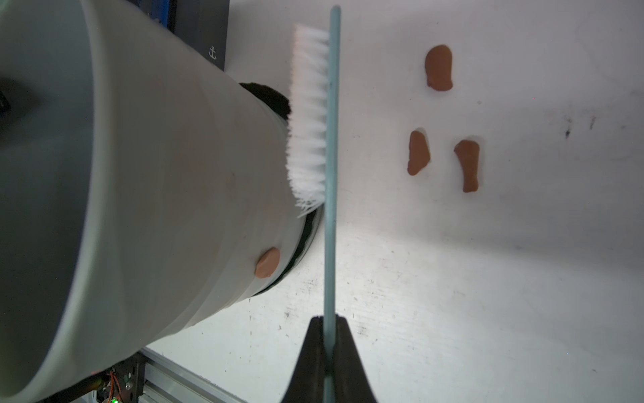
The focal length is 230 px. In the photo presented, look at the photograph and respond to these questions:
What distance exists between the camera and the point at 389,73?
0.687 feet

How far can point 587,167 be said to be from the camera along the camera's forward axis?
0.15 m

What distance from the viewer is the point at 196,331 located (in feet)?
0.95

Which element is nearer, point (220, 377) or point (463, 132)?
point (463, 132)

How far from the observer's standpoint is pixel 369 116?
21.4cm

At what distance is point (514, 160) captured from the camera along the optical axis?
0.556ft

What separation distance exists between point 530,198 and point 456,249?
6.0cm

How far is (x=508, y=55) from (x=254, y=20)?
0.27m

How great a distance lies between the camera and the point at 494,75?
0.18 meters

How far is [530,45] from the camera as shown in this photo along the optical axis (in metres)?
0.17

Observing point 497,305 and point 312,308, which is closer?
point 497,305

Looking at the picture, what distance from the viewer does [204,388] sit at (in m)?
0.28

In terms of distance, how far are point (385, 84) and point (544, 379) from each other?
242mm

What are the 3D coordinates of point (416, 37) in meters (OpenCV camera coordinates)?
(0.084, -0.136, 0.202)

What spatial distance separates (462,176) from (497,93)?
6.5 cm

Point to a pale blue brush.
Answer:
[310,112]

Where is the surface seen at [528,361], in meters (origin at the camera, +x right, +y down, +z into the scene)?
(0.146, 0.106, 0.160)

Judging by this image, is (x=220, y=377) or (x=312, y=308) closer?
(x=312, y=308)
